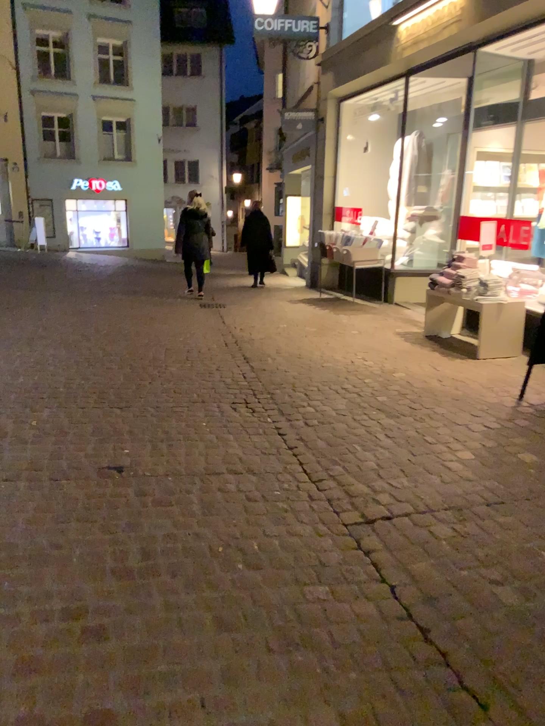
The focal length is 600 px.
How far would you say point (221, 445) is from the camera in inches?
134

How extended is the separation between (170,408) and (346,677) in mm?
2431

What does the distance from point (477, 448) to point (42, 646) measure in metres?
2.45

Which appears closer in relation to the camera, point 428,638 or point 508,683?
point 508,683

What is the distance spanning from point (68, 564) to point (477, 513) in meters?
1.72

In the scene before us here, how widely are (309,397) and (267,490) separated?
1.46m

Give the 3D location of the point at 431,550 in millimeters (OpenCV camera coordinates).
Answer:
(640, 781, 2402)

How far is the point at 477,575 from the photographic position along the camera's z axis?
7.34ft

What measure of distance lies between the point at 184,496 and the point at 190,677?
3.62ft

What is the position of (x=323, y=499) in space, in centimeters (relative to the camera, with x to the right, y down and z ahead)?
(24, 67, 281)

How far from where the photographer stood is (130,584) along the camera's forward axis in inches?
81.8

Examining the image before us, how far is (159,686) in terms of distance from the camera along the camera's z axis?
5.43ft

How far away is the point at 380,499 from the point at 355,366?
221 centimetres

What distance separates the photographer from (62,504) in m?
2.60

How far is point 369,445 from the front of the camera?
343cm

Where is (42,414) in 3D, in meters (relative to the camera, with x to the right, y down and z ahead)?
(-1.38, 0.36, 3.63)

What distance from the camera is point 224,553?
7.62 ft

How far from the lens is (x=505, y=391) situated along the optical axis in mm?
4293

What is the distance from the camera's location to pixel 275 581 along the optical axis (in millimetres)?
2166
